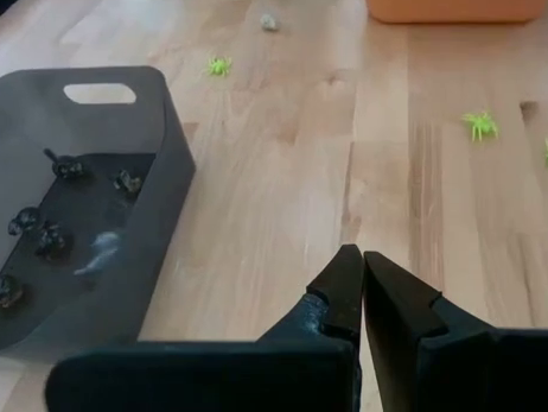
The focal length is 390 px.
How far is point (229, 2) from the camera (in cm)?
47.4
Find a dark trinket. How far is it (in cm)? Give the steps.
Pixel: (1, 295)
Endpoints: (0, 276), (0, 308)
Apparent size = 308 - 276 = 32 px
Actual size ~ 2.2 cm
Depth = focal length * actual size / apparent size = 390 * 2.2 / 32 = 26.8 cm
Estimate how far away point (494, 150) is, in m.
0.302
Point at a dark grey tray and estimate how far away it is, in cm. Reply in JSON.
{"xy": [81, 310], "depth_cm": 18.6}
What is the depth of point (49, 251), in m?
0.274
